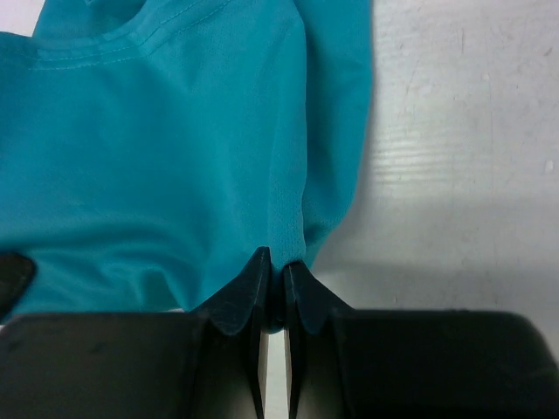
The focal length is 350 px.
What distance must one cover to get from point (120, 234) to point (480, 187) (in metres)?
0.187

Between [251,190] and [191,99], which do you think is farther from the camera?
[191,99]

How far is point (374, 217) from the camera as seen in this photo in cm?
18.2

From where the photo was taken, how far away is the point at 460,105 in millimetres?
166

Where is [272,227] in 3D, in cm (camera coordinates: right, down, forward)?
(-0.2, 0.8, 13.8)

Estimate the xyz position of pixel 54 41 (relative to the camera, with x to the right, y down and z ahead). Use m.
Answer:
(-0.144, -0.108, 0.219)

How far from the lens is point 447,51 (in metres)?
0.168

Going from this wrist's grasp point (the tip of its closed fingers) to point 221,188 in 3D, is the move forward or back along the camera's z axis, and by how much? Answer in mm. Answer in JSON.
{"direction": "forward", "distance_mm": 31}

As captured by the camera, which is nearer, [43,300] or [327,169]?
[327,169]

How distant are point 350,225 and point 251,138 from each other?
7.1 cm

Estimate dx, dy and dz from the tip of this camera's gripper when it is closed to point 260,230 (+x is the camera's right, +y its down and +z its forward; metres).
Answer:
(-0.005, -0.009, 0.013)

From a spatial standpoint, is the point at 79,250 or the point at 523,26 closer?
the point at 523,26

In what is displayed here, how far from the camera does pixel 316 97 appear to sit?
17.5 cm

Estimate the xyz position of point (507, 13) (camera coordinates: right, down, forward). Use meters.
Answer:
(0.107, -0.091, 0.158)

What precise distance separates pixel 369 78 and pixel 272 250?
0.106 meters

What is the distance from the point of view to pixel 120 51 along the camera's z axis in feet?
0.691

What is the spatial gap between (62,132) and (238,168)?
120 millimetres

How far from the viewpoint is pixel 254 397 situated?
0.255 feet

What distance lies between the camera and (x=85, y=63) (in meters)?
0.214

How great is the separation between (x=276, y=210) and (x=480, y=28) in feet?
0.435

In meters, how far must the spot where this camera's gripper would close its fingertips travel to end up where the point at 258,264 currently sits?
0.028

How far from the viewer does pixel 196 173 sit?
7.50 inches

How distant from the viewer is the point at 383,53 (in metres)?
0.179

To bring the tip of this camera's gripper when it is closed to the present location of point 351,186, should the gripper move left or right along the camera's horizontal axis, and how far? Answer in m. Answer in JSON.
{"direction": "right", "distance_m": 0.040}

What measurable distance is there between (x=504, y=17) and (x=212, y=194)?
0.165 metres
